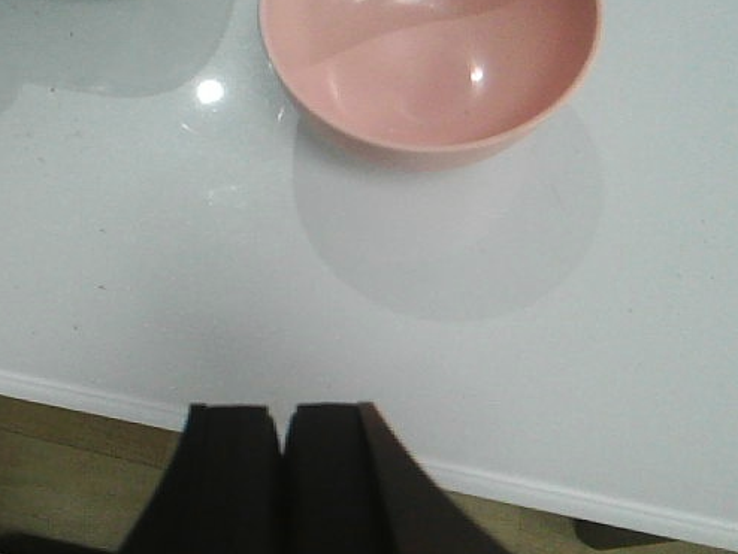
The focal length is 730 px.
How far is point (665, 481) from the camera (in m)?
0.28
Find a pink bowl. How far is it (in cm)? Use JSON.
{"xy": [430, 39], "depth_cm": 34.5}
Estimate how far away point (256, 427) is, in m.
0.10
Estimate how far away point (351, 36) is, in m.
0.33
